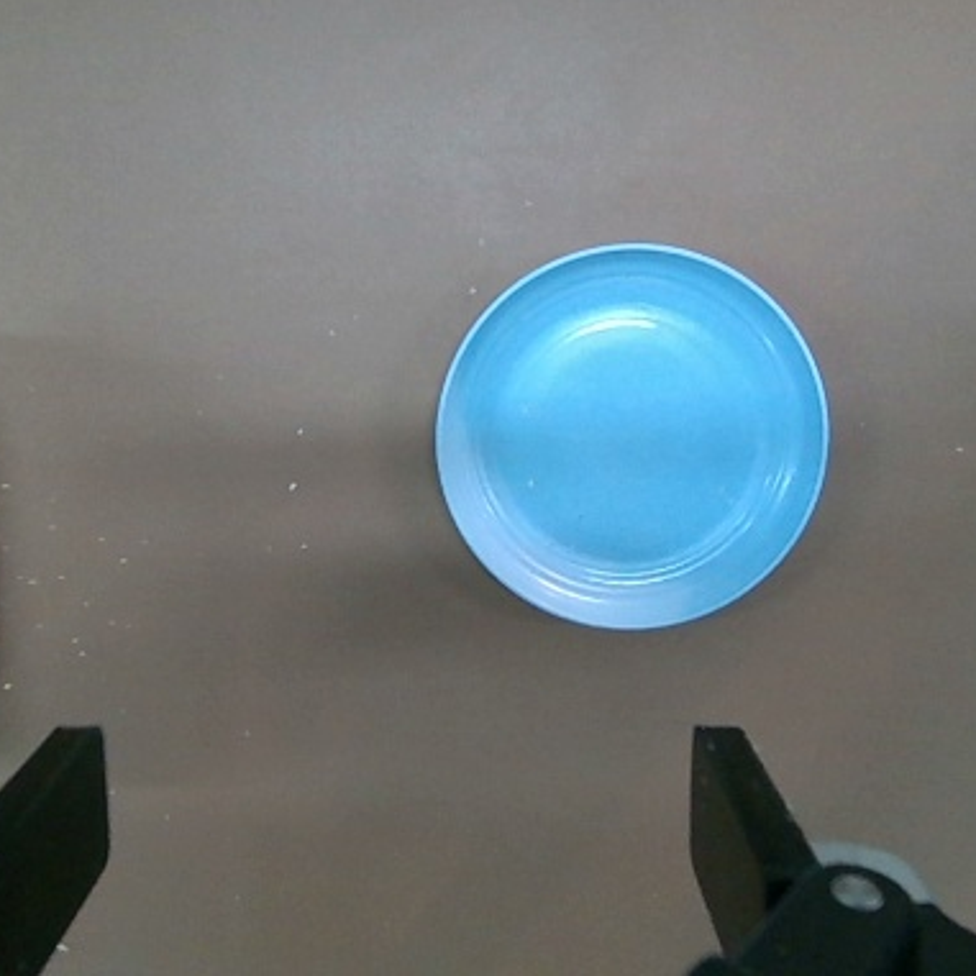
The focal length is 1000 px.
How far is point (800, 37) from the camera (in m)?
0.50
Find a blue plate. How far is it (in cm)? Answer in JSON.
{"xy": [636, 431], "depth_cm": 52.0}
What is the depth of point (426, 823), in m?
0.55
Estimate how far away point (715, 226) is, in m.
0.52
